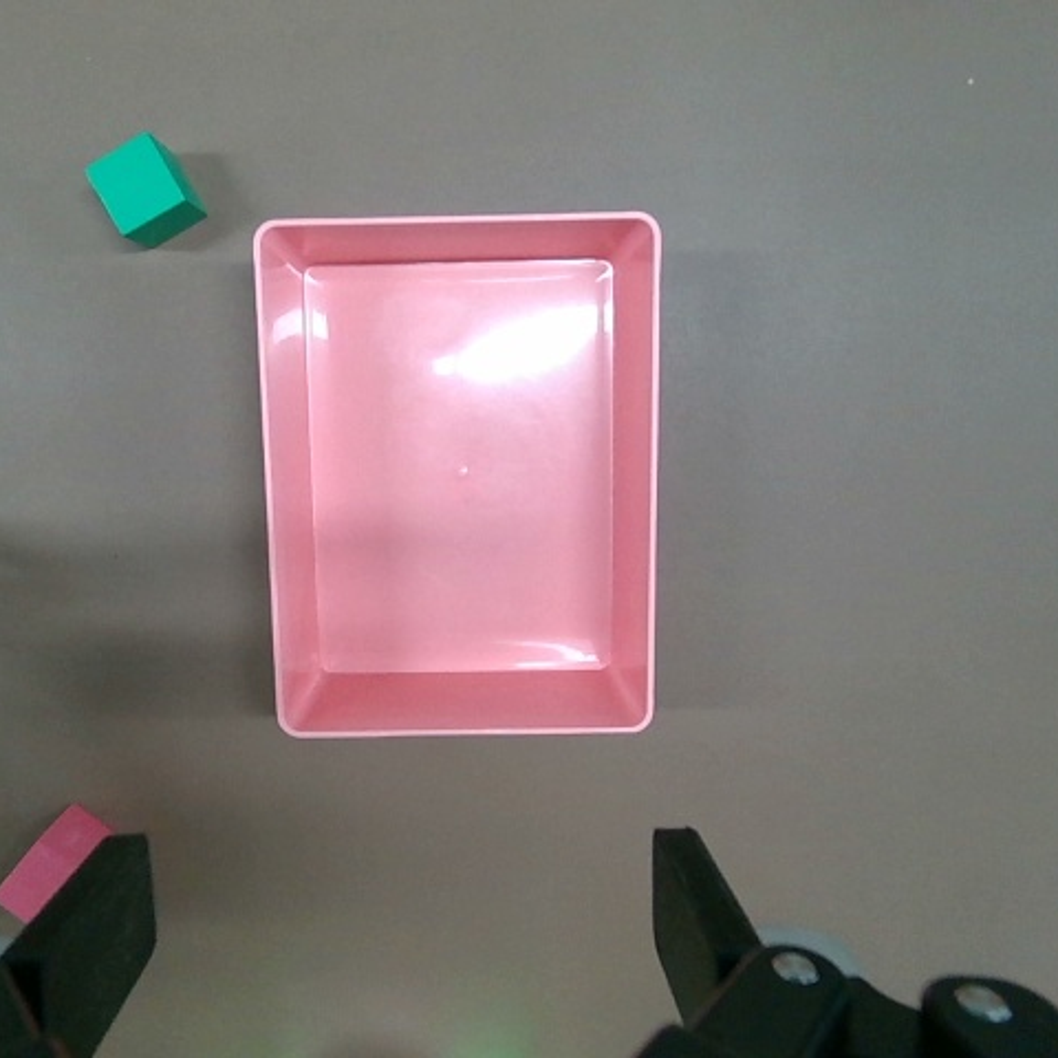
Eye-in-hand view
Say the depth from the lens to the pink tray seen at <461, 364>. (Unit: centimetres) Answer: I'd say 60.6 centimetres.
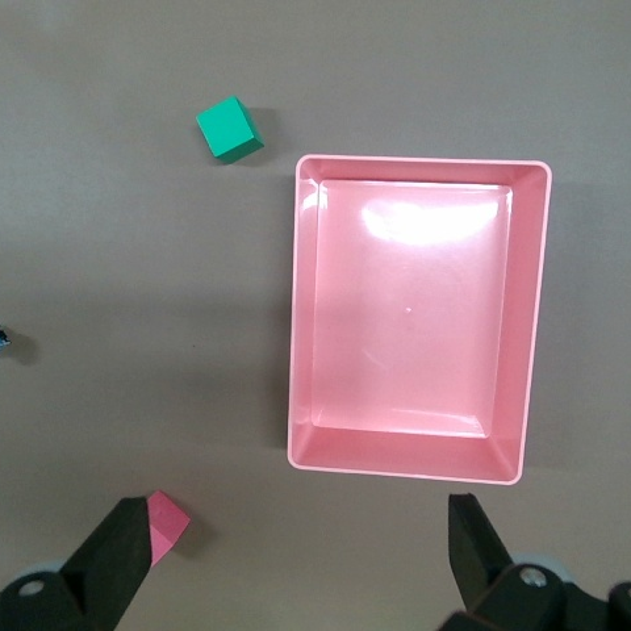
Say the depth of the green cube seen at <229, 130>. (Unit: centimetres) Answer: I'd say 53.9 centimetres.
